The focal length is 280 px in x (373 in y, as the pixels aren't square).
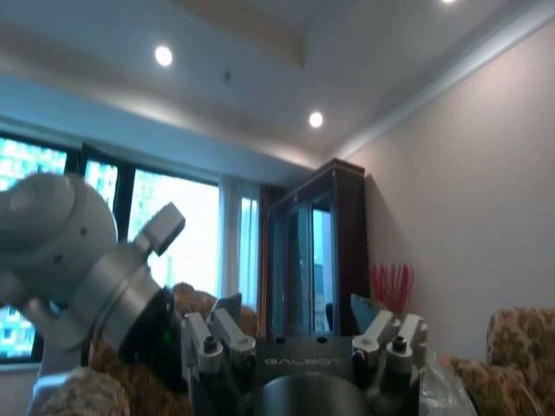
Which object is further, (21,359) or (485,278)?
(21,359)

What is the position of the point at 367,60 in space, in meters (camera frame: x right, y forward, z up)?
(0.752, 2.431, 0.988)

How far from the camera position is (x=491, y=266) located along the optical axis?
189.6 centimetres

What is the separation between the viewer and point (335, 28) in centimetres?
218.8

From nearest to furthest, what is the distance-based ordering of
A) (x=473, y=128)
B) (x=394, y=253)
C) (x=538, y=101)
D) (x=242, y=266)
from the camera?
(x=538, y=101) < (x=473, y=128) < (x=394, y=253) < (x=242, y=266)

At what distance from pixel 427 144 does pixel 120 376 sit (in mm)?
2556

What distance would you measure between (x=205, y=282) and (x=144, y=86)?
203.1 centimetres

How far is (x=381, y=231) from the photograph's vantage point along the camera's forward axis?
2764mm

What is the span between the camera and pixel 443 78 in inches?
93.12

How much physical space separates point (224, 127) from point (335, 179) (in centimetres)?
128.1

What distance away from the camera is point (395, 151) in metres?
2.726

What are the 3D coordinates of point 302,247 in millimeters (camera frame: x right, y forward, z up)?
(258, 3314, -304)

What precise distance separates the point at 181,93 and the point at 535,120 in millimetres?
2884

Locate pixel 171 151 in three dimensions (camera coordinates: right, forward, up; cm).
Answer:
(-128.2, 332.2, 54.4)

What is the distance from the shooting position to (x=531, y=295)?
1.692 metres

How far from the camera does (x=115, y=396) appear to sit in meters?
1.222

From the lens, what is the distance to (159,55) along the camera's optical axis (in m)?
2.463

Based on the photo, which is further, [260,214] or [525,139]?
[260,214]

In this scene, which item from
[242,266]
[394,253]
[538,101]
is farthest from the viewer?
[242,266]

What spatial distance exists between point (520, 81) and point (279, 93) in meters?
1.889

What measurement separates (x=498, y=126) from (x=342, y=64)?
48.60 inches

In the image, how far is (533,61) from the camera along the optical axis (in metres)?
1.819

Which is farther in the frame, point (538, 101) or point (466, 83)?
point (466, 83)
